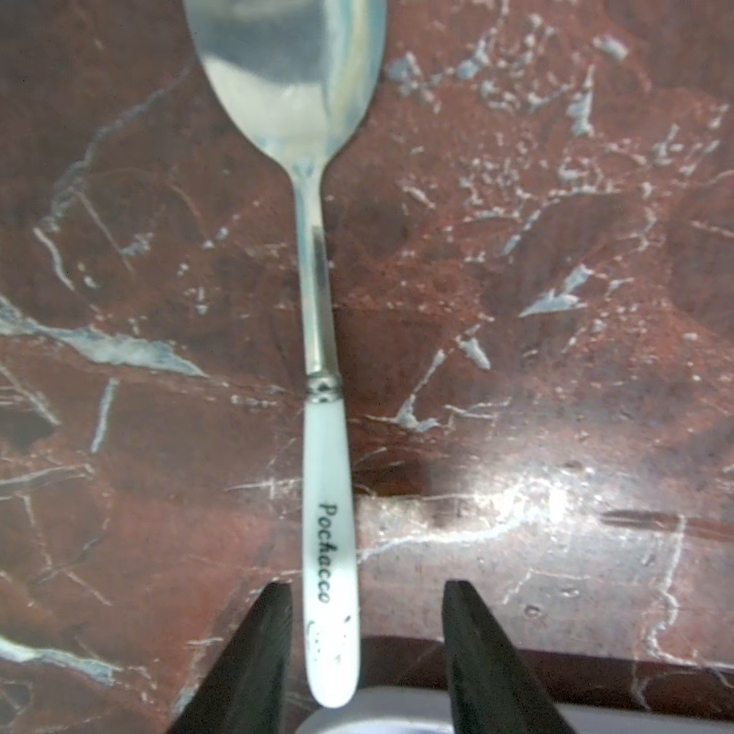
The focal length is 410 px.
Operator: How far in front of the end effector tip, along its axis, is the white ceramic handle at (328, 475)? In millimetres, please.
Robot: 14 millimetres
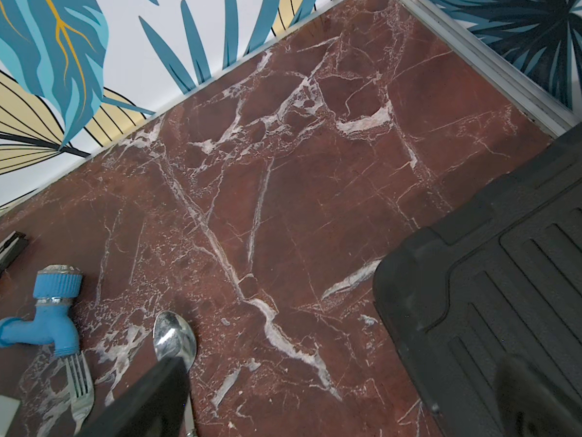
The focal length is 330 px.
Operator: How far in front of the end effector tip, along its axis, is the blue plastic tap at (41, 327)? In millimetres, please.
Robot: 166 millimetres
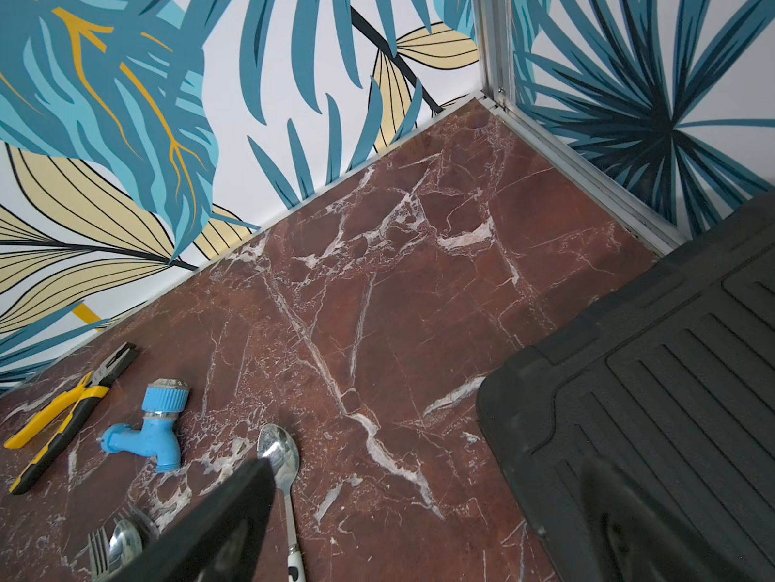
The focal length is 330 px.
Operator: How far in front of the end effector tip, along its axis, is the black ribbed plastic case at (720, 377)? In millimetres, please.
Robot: 80 millimetres
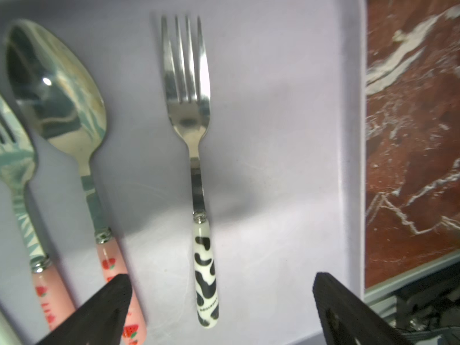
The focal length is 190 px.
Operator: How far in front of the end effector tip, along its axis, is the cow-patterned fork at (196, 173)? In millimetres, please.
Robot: 42 millimetres
